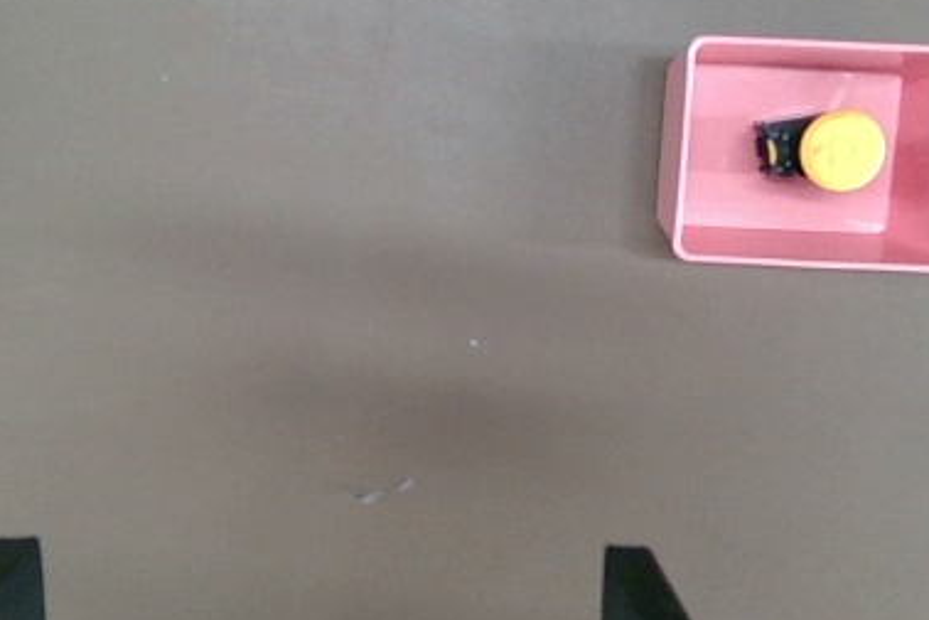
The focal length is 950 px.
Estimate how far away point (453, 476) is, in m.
0.558
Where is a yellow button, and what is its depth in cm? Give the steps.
Location: (844, 143)
Opposite edges: (799, 151), (885, 151)
Size in the image = 885 - 799 = 86 px
Actual size: about 3.9 cm
Distance = focal length * actual size / size in the image = 950 * 3.9 / 86 = 43.1 cm
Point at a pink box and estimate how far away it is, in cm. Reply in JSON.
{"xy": [723, 212], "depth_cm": 53.1}
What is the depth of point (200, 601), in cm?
57.4
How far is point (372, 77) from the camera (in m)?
0.530
